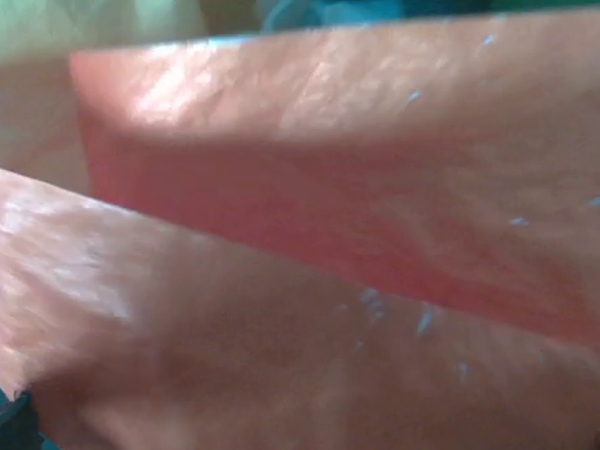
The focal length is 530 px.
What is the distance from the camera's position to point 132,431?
0.084 metres

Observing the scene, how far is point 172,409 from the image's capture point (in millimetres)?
80

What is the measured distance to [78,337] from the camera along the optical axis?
0.079m

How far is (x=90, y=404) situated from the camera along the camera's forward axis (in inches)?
3.33
